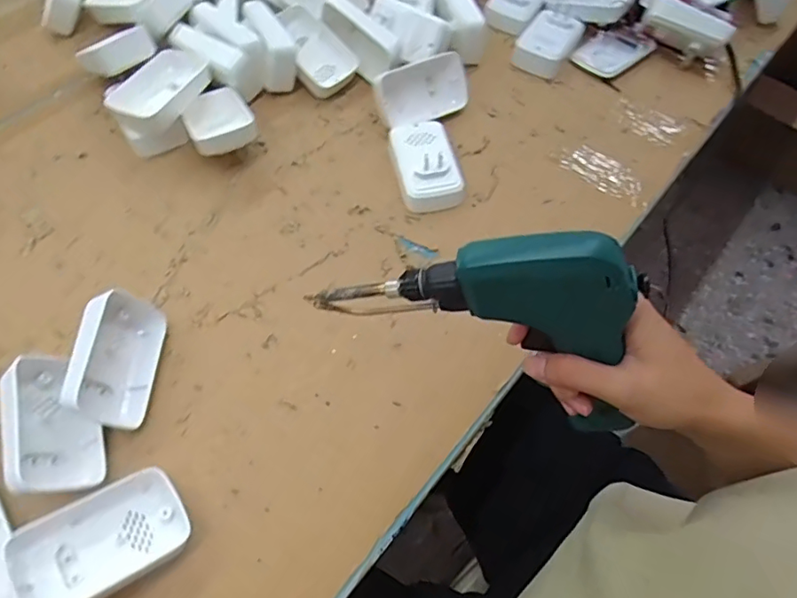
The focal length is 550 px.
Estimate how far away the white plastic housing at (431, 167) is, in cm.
52.4
